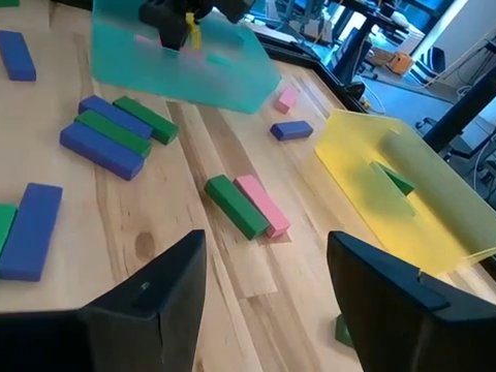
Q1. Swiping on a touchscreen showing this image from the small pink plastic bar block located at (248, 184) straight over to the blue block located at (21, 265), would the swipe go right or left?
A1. left

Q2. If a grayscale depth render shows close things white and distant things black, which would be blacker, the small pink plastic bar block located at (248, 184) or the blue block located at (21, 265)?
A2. the small pink plastic bar block

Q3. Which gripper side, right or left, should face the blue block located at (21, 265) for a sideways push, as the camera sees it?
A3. left

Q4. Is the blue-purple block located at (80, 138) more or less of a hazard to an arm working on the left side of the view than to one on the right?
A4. more

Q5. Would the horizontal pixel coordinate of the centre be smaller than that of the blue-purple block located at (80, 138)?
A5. no

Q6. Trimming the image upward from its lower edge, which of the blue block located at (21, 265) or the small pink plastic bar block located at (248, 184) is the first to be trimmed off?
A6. the blue block

